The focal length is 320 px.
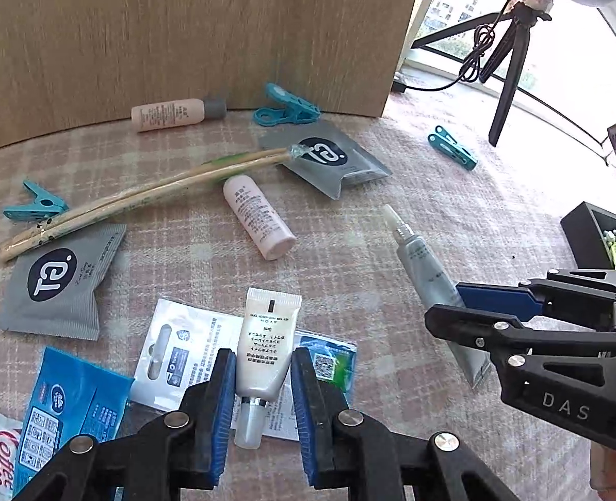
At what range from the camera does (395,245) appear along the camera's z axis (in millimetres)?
208

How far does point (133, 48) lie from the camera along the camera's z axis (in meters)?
0.165

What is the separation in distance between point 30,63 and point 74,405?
235mm

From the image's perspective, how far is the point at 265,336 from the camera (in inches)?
4.79

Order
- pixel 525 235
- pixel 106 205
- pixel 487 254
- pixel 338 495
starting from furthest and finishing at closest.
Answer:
pixel 525 235 → pixel 487 254 → pixel 106 205 → pixel 338 495

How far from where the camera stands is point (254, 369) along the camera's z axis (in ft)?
0.364

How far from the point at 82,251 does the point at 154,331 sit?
6.5 centimetres

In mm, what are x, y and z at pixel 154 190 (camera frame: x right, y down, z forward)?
(-87, -36, 165)

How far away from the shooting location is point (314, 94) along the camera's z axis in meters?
0.241

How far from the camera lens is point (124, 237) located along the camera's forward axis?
16.2 cm

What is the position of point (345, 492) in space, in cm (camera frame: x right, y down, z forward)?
(2.4, 12.3, 12.8)

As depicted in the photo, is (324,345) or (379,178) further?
(379,178)

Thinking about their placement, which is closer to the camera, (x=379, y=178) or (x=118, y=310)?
(x=118, y=310)

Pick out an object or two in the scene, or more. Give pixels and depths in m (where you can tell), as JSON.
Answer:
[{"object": "black tripod", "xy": [515, 66]}, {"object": "upright light wood-grain panel", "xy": [146, 17], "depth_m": 0.151}, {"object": "small white plastic tube", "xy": [266, 346], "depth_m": 0.119}]

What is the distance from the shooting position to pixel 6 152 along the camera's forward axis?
0.167m

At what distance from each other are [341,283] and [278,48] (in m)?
0.174

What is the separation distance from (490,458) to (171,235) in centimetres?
25.3

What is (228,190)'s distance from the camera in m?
0.178
